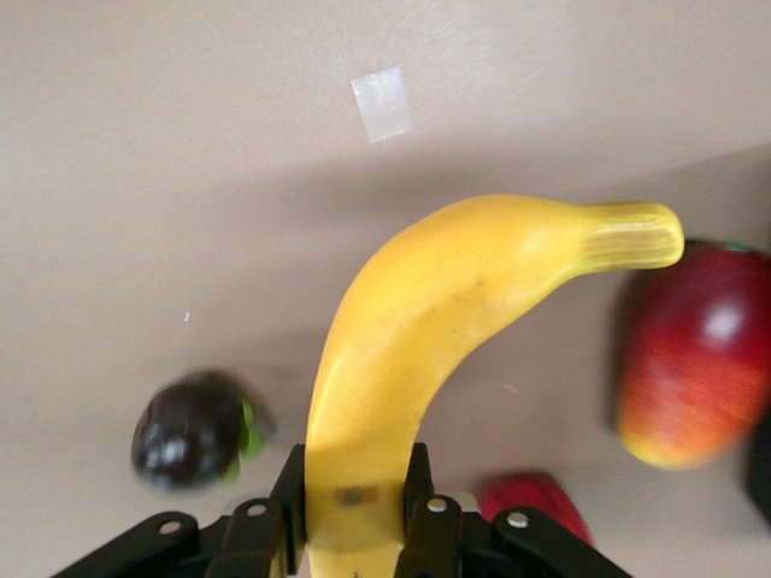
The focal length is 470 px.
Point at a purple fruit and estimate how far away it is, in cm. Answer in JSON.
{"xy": [192, 428], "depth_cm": 24.4}
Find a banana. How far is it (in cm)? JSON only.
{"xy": [422, 313], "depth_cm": 12.5}
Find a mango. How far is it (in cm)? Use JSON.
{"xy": [692, 361], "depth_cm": 20.7}
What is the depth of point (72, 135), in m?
0.24
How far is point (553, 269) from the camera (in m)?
0.13
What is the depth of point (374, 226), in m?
0.25
